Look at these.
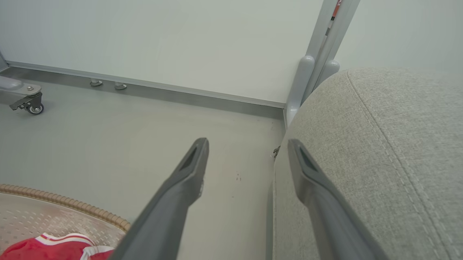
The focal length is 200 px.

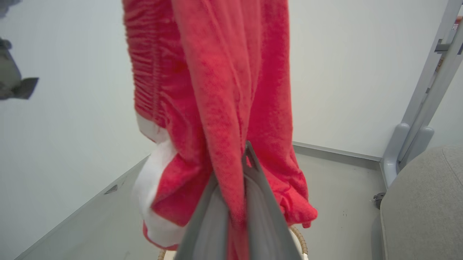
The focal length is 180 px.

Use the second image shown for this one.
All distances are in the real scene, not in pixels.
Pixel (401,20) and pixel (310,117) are 15 inches apart.
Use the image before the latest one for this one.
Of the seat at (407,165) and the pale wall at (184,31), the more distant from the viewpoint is the pale wall.
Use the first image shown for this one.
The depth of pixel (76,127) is 22 inches.
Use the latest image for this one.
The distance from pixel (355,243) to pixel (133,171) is 32 inches.
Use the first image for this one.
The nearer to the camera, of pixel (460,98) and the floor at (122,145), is pixel (460,98).
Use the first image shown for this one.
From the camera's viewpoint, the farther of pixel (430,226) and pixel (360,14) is pixel (360,14).
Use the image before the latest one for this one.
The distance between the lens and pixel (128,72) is 24 inches.
